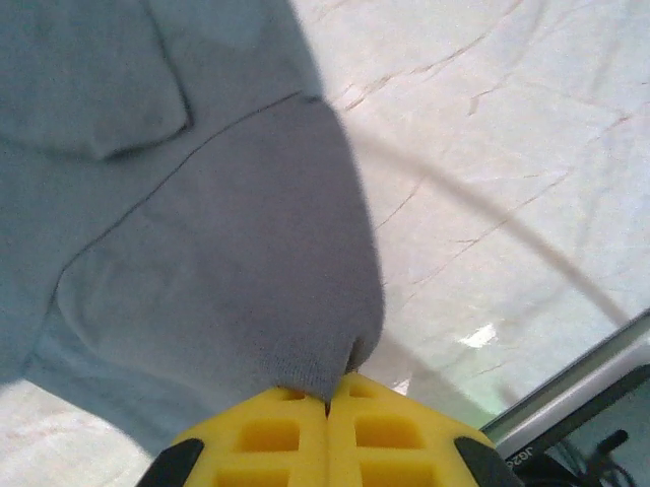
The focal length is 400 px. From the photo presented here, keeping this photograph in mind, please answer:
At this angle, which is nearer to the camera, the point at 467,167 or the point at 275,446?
the point at 275,446

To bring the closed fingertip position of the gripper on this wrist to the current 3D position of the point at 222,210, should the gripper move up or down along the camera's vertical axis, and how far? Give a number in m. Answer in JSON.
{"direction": "up", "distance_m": 0.053}

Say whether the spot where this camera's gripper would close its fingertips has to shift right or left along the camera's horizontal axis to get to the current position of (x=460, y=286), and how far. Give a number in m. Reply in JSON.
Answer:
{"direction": "right", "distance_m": 0.070}

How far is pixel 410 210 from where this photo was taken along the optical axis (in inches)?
8.09

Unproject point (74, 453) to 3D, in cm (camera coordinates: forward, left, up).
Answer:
(21.8, 13.6, -11.5)

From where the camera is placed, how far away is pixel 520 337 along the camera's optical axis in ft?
0.656

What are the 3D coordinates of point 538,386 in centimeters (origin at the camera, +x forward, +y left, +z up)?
(19.9, -11.0, -7.1)

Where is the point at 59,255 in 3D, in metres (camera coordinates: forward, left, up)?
(0.216, 0.142, -0.006)

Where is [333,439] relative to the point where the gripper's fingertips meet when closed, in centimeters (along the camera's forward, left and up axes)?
(-3.0, -0.1, 0.4)

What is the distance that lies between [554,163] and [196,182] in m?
0.184

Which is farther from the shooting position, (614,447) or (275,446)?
(614,447)

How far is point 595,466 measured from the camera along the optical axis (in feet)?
0.630

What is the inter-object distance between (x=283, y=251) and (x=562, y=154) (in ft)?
0.488

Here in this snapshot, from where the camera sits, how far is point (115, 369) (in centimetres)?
21.3

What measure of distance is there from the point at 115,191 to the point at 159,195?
1.00 inches

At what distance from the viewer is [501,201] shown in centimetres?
20.2

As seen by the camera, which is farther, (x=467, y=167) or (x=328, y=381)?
(x=467, y=167)

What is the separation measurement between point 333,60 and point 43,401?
0.246 metres

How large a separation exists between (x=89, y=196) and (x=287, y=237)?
112mm

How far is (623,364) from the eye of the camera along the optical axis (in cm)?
19.5

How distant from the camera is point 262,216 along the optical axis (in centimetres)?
20.6

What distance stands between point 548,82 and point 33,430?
33.4cm

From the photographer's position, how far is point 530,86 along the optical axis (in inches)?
7.92

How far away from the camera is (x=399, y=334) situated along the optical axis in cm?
20.5

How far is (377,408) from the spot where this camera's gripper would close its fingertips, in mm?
23
